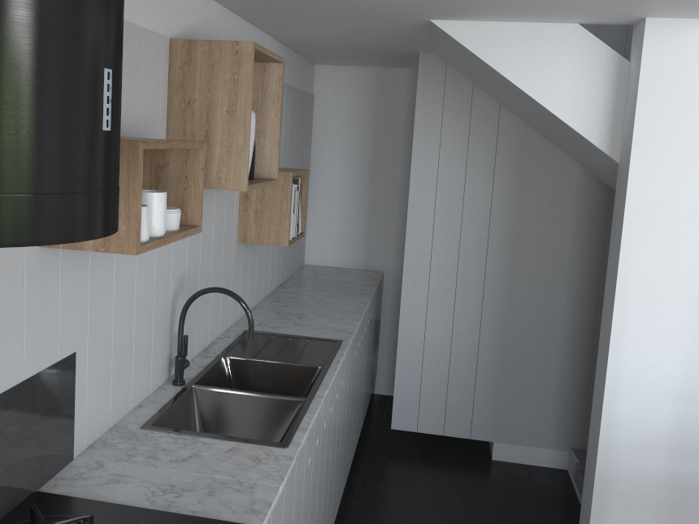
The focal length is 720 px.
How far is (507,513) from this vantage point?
3.67 m

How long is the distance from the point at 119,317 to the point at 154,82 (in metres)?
0.74

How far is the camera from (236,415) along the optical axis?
249cm

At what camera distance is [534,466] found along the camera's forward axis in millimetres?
4228

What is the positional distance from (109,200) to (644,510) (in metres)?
2.66

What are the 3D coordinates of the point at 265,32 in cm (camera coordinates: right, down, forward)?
(-42, -114, 350)

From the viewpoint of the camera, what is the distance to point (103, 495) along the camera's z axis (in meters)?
1.75

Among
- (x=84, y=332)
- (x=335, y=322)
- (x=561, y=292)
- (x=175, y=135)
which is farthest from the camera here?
(x=561, y=292)

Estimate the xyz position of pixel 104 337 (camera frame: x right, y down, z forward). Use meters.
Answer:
(-0.70, 0.22, 2.03)

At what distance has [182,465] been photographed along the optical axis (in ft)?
6.36

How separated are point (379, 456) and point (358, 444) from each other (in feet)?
0.43

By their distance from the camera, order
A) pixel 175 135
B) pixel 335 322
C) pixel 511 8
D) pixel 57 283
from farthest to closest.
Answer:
pixel 335 322 → pixel 511 8 → pixel 175 135 → pixel 57 283

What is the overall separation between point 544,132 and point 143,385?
2.45 metres

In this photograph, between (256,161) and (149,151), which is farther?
(256,161)

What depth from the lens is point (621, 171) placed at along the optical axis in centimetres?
288

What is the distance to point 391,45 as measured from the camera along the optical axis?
3.77 meters

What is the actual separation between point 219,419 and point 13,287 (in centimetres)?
110

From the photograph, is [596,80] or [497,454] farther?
[497,454]

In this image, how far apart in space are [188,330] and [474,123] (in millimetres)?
2068

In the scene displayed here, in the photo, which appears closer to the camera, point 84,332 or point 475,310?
point 84,332

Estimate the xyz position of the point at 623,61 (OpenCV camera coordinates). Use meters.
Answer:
(1.07, -0.79, 2.86)

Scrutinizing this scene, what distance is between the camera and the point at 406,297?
4181 mm

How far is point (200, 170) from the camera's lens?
1998mm
